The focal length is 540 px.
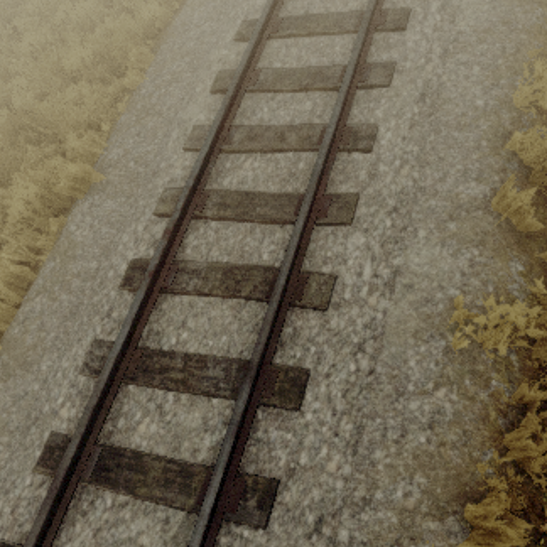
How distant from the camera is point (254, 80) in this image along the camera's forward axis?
758 cm

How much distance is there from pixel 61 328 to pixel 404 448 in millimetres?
4235

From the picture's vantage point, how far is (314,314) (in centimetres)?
534

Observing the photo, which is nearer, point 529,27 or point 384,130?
point 384,130

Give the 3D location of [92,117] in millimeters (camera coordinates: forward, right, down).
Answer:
(9254, -2763, -2382)

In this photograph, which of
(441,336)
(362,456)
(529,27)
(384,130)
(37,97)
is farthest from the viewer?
(37,97)

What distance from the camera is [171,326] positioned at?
231 inches

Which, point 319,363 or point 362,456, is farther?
point 319,363

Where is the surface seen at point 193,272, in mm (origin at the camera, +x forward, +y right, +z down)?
(6104, -838, 21)

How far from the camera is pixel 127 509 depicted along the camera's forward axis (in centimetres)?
490

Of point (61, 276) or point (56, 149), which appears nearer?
point (61, 276)

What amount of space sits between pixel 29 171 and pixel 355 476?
6538mm

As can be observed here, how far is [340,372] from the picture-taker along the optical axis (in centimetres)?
493

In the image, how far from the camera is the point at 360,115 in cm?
665

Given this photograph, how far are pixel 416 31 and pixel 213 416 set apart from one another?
546 cm

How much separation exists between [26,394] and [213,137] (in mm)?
3656

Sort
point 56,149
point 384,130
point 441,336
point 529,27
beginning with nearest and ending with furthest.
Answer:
point 441,336, point 384,130, point 529,27, point 56,149

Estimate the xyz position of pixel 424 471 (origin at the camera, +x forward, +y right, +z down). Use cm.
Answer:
(429, 128, 168)

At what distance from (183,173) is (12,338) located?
2842 millimetres

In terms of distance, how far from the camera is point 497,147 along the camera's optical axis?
593 cm

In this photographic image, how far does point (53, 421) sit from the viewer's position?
573 cm

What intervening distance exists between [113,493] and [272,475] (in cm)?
154

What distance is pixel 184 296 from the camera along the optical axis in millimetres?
6036
